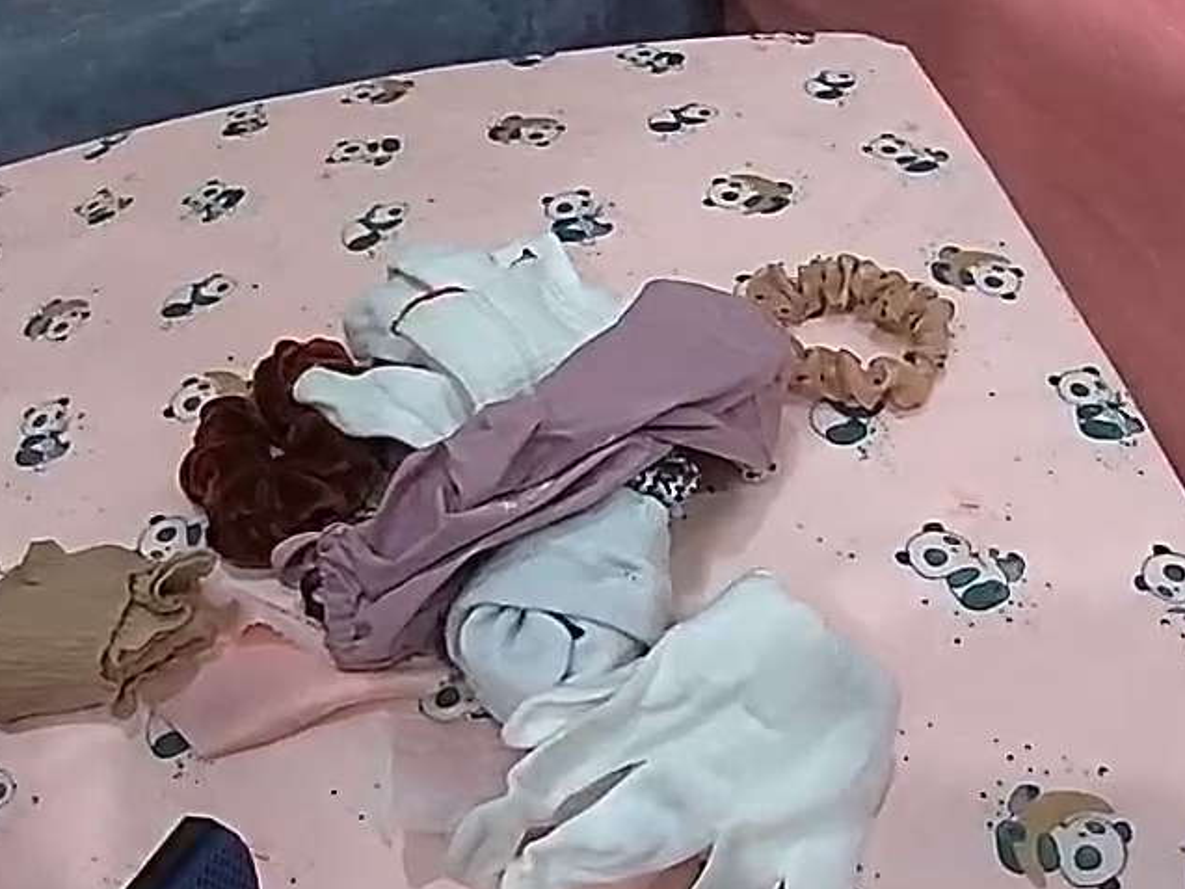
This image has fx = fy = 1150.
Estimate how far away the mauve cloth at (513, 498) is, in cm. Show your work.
Real size: about 14.9 cm
Edge pixels: (320, 619), (782, 331)
Size in the image = sqrt((782 - 320)^2 + (619 - 331)^2) = 544 px
Depth = focal length * real size / size in the image = 1150 * 14.9 / 544 = 31.5 cm
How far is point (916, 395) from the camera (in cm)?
37.0
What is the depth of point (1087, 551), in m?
0.330
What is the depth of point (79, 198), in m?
0.495
